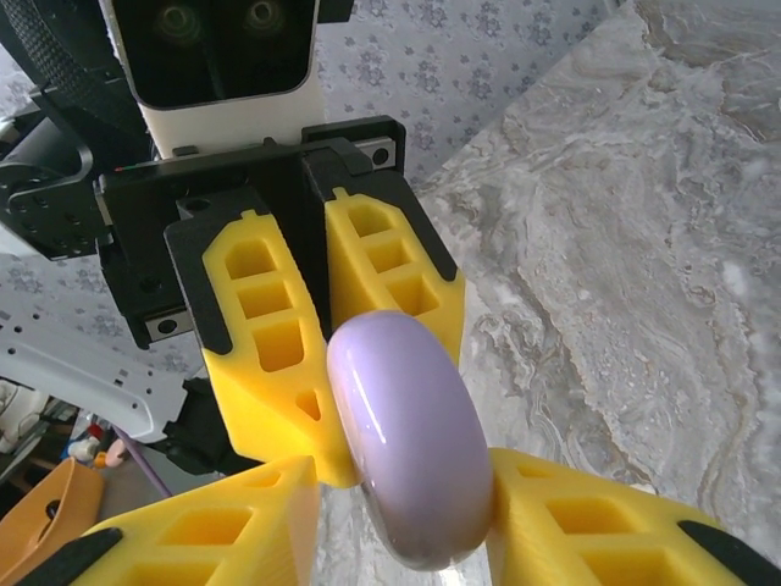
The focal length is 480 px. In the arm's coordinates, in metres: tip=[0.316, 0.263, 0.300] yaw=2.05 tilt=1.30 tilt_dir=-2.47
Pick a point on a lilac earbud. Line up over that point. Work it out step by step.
Lilac earbud: at (416, 440)
Where the gripper would land: (397, 474)
Offset right in the picture ≈ 0.015 m
Offset up in the picture ≈ -0.006 m (measured in the arm's xy plane; from this camera angle, the point appears above the landing spot)
Picture right, in the arm's axes = (cos(yaw), sin(yaw)) = (cos(2.05), sin(2.05)) = (-0.461, 0.887)
Picture up, in the arm's axes = (-sin(yaw), cos(yaw)) = (-0.887, -0.461)
Move = offset right × picture right + offset up × picture up = 0.015 × (-0.461, 0.887) + (-0.006) × (-0.887, -0.461) = (-0.002, 0.016) m
Target = tip + move = (0.316, 0.263) + (-0.002, 0.016) = (0.314, 0.279) m
Length of the move = √((-0.002)² + 0.016²) = 0.016 m
Lined up before moving (within 0.02 m)? 0.016 < 0.02, so yes
